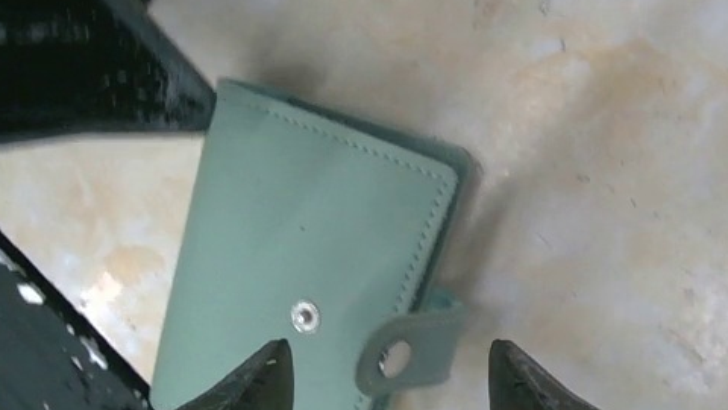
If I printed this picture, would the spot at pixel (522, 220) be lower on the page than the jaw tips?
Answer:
no
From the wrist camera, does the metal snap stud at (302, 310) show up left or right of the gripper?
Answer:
left
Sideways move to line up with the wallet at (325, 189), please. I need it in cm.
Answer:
left: 1.9cm
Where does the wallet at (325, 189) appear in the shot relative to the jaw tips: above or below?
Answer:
above
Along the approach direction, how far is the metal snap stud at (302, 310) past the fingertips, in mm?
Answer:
29mm
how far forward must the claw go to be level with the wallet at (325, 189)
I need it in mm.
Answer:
50mm
